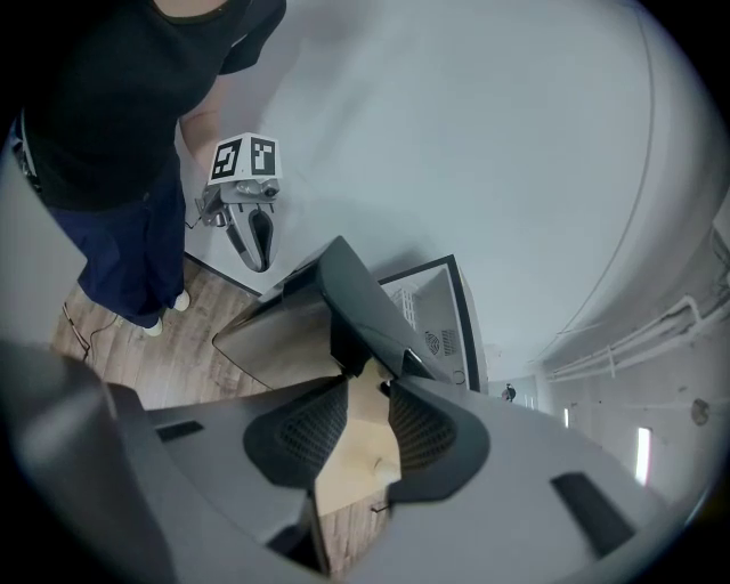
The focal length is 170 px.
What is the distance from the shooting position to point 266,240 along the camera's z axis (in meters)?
0.253

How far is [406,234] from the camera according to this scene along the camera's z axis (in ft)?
2.019

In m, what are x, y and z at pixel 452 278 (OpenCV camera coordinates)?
(0.220, -0.030, 0.418)

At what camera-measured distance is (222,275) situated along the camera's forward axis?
889mm

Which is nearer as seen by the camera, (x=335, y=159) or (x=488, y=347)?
(x=335, y=159)

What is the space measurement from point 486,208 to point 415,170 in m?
0.274

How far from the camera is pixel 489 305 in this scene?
1001 millimetres

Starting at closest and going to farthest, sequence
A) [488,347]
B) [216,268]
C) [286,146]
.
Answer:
1. [286,146]
2. [216,268]
3. [488,347]

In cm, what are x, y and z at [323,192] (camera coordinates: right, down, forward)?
(-13.8, -31.2, 49.5)

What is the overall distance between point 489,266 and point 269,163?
34.69 inches

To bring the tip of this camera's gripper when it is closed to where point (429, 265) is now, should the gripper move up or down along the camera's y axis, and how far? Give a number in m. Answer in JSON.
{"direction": "up", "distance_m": 0.125}

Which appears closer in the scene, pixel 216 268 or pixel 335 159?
pixel 335 159

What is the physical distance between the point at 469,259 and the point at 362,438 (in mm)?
923

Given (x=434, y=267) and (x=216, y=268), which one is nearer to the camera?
(x=434, y=267)

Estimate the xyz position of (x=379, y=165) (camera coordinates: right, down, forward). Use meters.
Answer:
(0.034, -0.346, 0.417)

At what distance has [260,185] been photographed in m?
0.215

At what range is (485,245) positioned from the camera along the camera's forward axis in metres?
0.608

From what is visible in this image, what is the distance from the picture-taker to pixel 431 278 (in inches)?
19.87

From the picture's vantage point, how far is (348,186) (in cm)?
47.6

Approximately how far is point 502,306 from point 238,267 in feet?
5.455

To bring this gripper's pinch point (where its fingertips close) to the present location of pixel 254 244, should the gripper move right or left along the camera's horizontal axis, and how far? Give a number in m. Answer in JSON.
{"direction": "left", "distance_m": 0.157}

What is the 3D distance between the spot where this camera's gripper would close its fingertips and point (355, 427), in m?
0.740

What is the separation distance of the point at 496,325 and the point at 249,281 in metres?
1.894

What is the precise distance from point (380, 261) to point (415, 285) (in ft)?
0.848

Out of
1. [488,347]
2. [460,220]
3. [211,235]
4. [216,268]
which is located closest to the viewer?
[460,220]

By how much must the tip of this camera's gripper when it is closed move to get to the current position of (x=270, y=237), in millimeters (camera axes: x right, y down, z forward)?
(-151, -140, 149)

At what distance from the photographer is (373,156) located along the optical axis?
0.396 m
